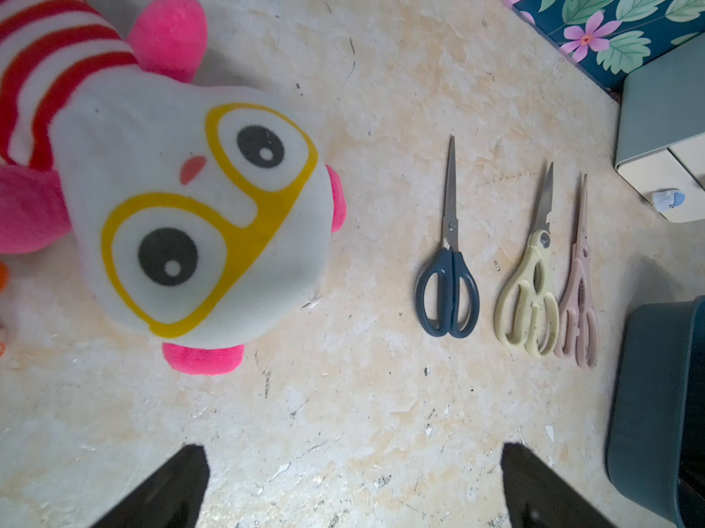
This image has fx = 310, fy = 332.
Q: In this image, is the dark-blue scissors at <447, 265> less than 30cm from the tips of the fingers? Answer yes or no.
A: Yes
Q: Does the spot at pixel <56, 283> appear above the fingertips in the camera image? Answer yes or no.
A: Yes.
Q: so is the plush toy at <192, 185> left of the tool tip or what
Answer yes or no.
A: Yes
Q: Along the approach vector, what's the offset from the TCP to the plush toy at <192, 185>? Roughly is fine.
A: About 6cm.
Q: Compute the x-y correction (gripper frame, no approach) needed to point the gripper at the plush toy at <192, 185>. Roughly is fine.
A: 6cm to the left, then 7cm up.
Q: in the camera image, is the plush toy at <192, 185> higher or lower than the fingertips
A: Higher.
